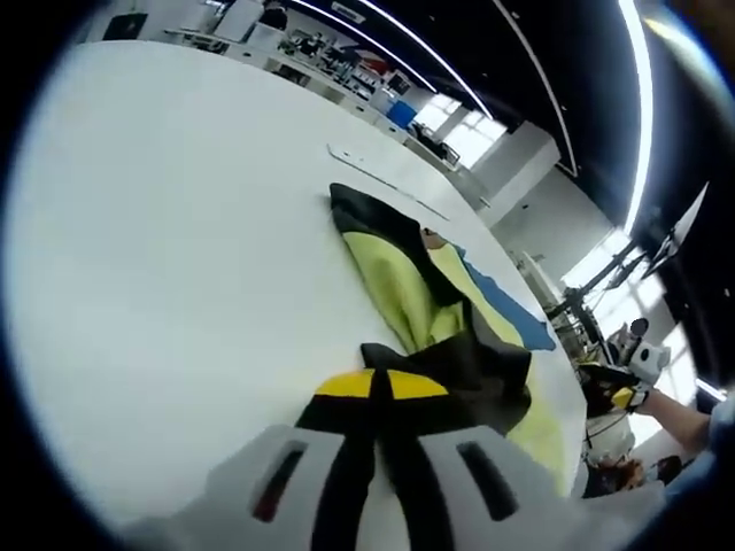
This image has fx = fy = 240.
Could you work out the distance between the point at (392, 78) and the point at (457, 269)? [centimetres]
509.4 cm.

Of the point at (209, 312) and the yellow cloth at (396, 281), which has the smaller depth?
The point at (209, 312).

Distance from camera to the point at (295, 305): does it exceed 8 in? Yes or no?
No.

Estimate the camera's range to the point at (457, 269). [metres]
0.265 m.

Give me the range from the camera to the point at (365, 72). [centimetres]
518.4 cm.

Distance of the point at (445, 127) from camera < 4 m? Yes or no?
No.

